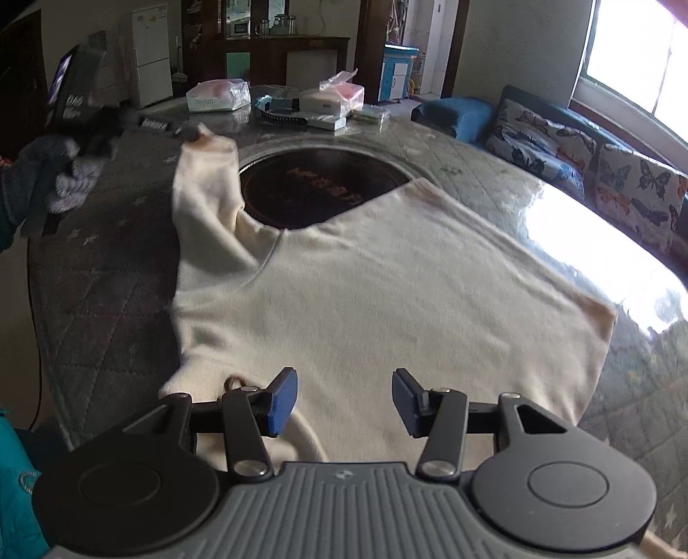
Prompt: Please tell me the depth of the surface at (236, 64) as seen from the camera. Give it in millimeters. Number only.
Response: 2944

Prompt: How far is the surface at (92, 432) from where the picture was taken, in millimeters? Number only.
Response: 148

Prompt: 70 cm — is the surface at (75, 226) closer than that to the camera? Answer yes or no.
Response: yes

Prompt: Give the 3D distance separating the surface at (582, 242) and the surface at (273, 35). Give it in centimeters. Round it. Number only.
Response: 279

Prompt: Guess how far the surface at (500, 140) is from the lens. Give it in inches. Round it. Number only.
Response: 54

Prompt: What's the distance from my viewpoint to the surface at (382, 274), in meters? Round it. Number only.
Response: 0.26

